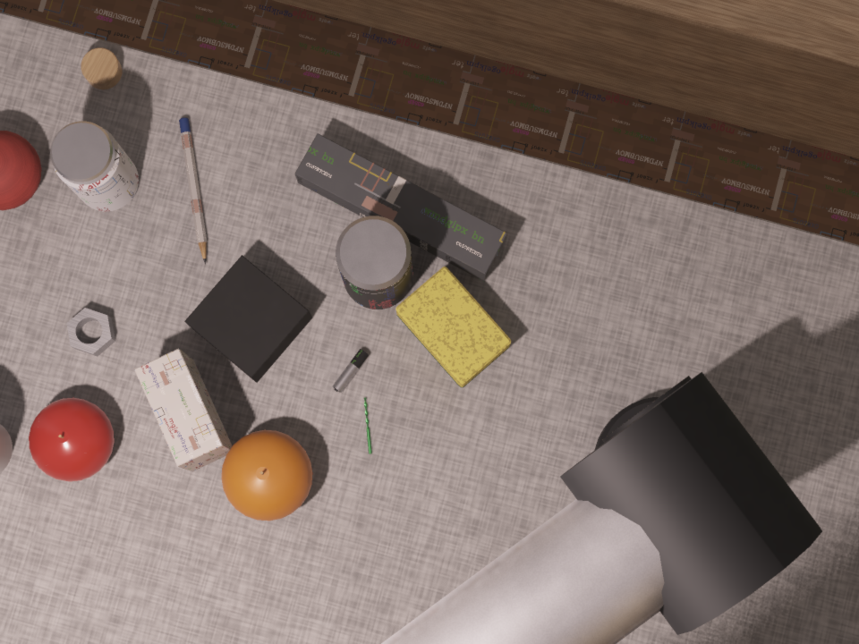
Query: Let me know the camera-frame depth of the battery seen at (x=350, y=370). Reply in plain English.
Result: Depth: 150cm.
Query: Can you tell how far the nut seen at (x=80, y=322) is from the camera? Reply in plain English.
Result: 150cm.
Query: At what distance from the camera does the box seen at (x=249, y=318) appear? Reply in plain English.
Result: Its depth is about 147cm.
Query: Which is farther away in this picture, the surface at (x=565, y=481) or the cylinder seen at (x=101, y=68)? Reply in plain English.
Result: The cylinder seen at (x=101, y=68).
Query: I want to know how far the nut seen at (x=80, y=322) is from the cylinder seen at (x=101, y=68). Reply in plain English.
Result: It's about 24cm.
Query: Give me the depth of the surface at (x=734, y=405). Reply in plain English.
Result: Approximately 151cm.
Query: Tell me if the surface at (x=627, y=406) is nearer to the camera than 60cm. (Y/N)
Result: N
